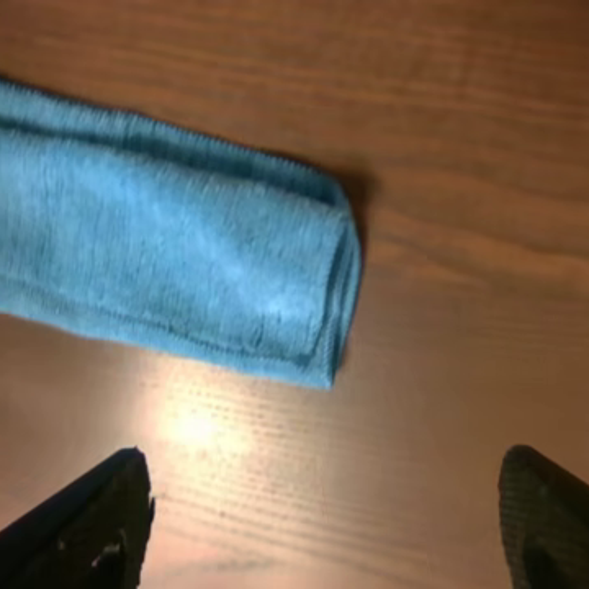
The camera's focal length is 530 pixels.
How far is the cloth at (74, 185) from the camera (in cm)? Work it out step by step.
Actual span ≈ 11.7 cm
Edge pixels: (41, 321), (94, 108)
Apparent span = √((94 - 41)² + (321 - 108)²) = 219 px
Depth = focal length · actual span / apparent span = 530 · 11.7 / 219 = 28.3 cm
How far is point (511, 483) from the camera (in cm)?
9.0
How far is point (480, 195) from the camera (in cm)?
25.1
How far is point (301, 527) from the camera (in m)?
0.300
